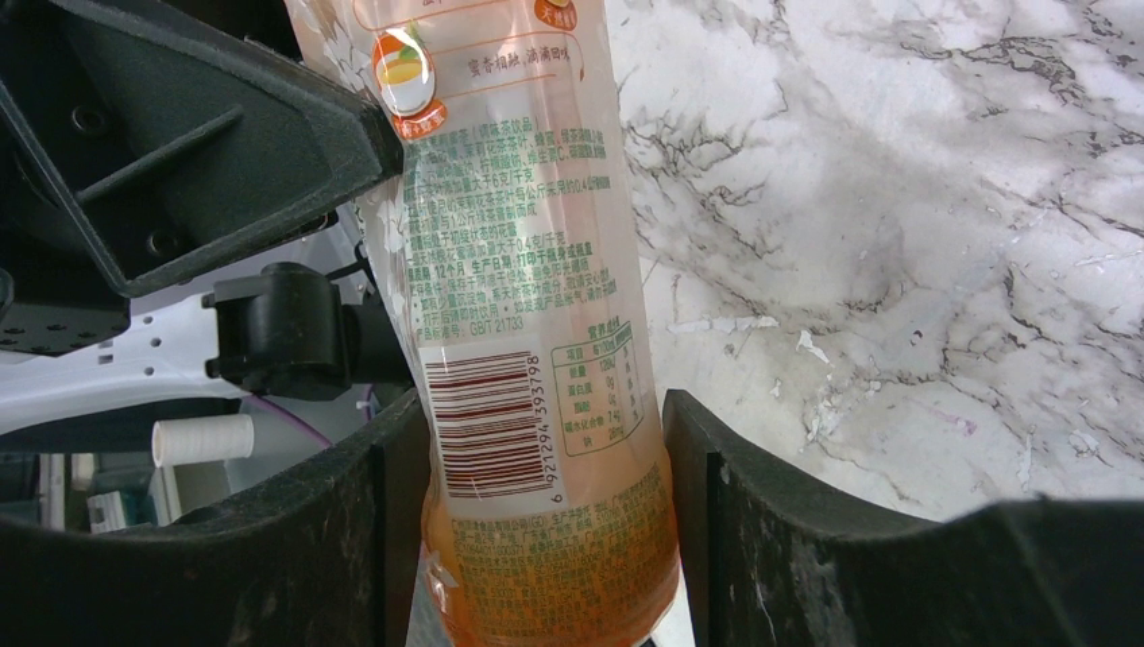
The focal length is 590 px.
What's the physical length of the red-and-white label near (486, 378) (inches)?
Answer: I make the red-and-white label near (486, 378) about 1.3 inches.
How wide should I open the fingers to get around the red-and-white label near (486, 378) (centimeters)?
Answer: I'd say 2.2 centimeters.
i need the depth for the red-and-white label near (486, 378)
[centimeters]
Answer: About 10.7 centimeters from the camera.
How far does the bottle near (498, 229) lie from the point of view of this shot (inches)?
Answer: 4.1 inches, roughly.
